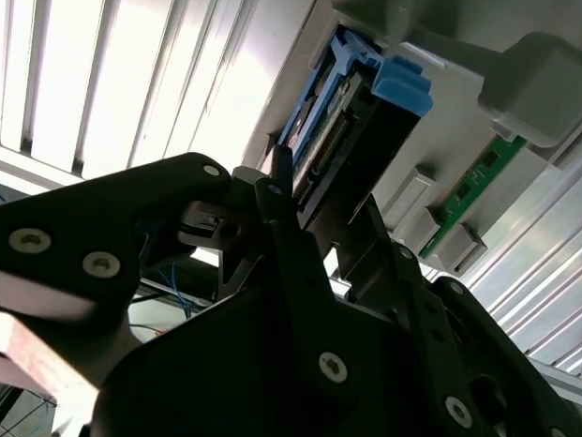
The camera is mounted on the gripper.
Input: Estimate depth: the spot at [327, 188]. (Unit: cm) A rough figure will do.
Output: 13 cm
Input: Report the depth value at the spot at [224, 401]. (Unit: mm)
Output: 60 mm
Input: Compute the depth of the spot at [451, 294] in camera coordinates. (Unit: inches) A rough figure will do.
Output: 5 in
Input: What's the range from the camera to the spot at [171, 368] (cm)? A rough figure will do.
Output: 6 cm
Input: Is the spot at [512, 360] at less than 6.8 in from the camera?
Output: yes
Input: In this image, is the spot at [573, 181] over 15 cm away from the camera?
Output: yes
